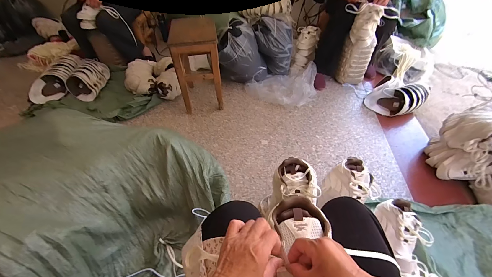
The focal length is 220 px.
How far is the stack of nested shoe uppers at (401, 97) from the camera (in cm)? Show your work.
Opposite edges: (363, 104), (430, 92)
Actual size ≈ 39.6 cm
Apparent size = √((430 − 363)² + (104 − 92)²) = 68 px
Distance from the camera = focal length × actual size ÷ apparent size = 220 × 39.6 ÷ 68 = 128.1 cm
